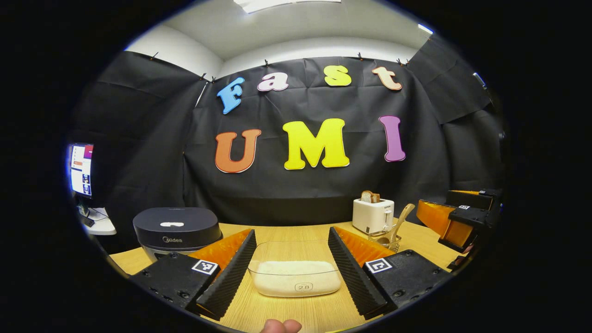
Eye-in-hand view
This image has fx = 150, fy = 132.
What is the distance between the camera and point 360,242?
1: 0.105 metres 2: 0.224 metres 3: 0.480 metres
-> 1
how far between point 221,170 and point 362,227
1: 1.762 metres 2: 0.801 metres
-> 2
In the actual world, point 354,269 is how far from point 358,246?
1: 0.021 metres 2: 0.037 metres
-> 2
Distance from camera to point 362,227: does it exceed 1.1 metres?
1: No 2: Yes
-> 1
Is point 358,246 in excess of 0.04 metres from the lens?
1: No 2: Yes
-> 2
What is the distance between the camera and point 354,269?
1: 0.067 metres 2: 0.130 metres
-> 1
